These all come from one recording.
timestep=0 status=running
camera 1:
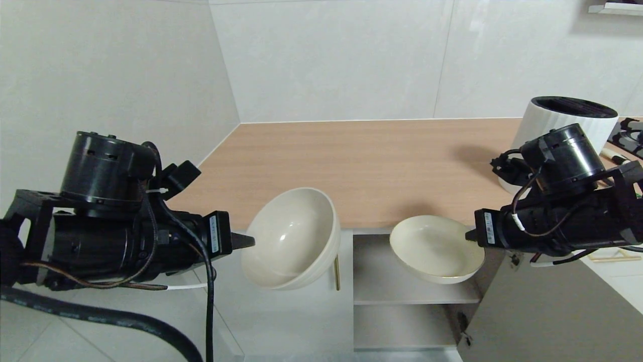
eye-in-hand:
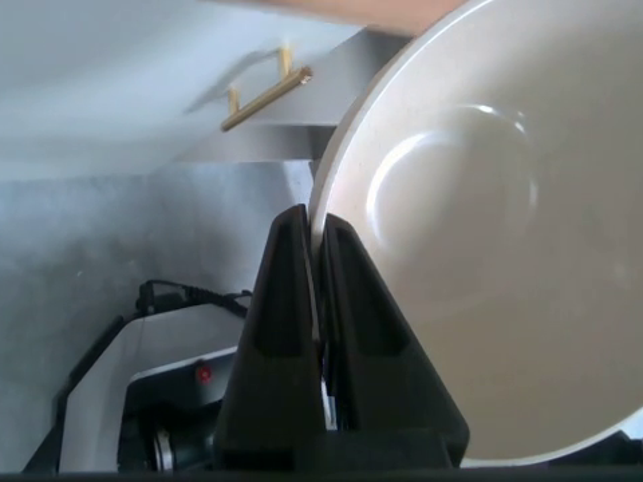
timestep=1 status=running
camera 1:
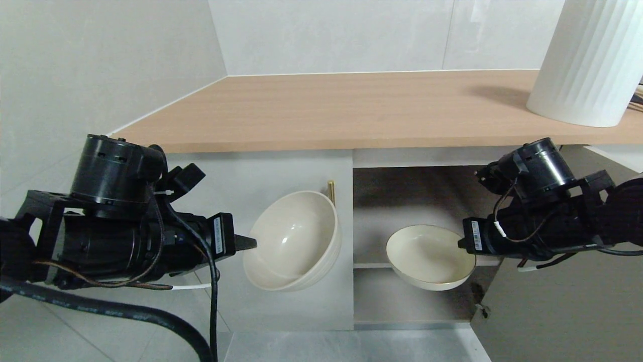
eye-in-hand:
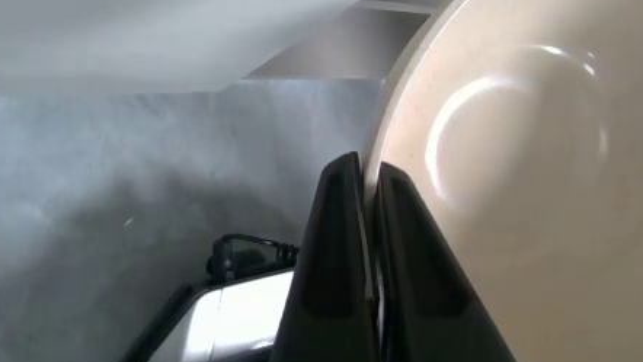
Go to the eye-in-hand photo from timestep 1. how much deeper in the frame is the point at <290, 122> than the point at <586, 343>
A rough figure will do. 68 cm.
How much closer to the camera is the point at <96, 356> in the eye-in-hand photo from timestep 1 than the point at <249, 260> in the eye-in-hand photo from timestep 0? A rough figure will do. 36 cm.
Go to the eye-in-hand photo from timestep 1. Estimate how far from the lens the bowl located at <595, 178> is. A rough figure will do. 18 cm.
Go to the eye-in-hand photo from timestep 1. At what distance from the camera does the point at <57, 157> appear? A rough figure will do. 66 cm.
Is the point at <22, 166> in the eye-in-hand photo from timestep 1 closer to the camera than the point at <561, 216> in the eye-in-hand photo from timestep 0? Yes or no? No.
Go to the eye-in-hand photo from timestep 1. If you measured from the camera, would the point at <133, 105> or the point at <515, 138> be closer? The point at <515, 138>.
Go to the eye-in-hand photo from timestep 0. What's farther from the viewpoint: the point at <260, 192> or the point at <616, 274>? The point at <260, 192>.
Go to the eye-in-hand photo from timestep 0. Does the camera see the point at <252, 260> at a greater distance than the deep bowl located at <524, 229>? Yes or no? Yes.
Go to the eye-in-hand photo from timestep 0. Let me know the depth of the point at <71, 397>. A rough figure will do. 63 cm.
